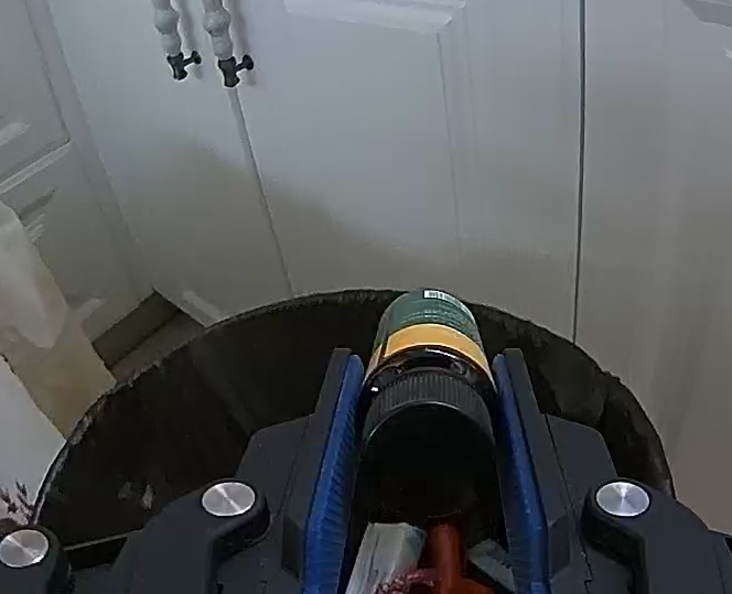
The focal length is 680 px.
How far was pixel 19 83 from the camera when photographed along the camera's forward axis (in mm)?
797

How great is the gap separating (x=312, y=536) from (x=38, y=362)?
22.85 inches

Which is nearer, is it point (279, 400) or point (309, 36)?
point (279, 400)

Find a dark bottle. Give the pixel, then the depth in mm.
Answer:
[428,375], 106 mm

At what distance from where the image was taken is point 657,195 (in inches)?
14.41

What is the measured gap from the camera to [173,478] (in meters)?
0.343

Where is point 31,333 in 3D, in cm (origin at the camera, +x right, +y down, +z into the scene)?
(-30.5, 4.1, 56.9)

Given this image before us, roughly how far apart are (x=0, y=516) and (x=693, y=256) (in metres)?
0.403

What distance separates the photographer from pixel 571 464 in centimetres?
8.6

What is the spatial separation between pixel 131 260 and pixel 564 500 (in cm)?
106.9

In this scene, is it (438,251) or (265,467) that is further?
(438,251)

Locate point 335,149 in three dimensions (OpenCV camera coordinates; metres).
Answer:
(-0.025, -0.119, 0.543)

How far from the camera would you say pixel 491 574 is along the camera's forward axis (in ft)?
1.142

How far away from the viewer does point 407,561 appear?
1.189ft

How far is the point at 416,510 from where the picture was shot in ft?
0.349

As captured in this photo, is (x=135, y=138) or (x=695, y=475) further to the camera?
(x=135, y=138)

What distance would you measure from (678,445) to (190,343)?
1.187 ft

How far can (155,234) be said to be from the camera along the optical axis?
3.121ft
